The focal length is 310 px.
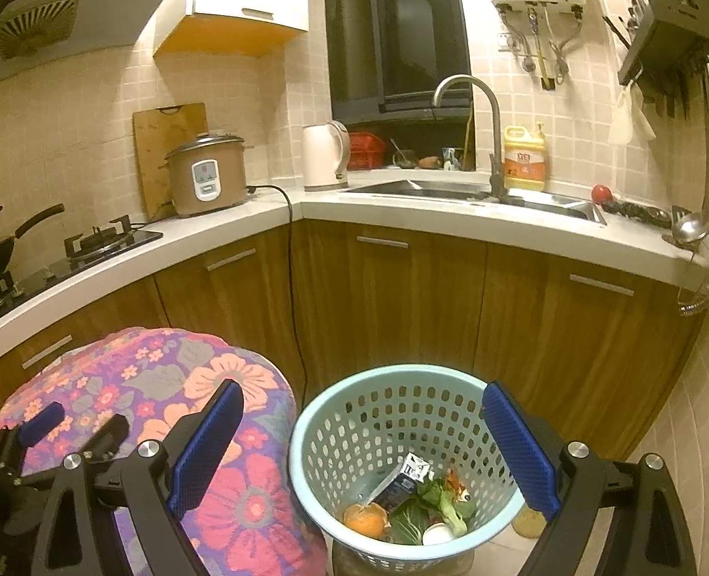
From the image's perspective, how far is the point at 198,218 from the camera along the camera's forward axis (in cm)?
82.2

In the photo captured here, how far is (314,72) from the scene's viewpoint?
119.7 centimetres

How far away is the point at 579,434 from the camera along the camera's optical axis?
56.0cm

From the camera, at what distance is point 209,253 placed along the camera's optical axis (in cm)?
67.4

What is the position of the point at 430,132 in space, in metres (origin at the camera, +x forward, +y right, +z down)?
(1.155, 0.310, -0.652)

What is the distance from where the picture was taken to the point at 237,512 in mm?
183

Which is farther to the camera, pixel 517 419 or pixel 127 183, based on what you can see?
pixel 127 183

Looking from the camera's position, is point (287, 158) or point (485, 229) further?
point (287, 158)

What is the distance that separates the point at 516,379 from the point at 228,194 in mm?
954

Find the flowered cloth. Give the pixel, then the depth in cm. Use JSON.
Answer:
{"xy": [245, 509], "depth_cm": 18.6}

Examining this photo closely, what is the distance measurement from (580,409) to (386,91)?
138.7cm

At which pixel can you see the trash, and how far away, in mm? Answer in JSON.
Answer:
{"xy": [407, 504], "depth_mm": 356}

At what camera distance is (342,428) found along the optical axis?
1.306 ft

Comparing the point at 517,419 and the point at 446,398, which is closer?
the point at 517,419

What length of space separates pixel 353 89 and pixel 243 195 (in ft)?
2.830

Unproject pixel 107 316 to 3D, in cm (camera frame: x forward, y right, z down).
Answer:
(49.3, -51.1, 5.0)

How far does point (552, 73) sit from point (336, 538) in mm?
1270

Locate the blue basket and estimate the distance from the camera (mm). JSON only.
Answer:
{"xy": [316, 459], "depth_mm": 334}

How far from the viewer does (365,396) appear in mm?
409

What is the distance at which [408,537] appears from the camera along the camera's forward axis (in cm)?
31.3
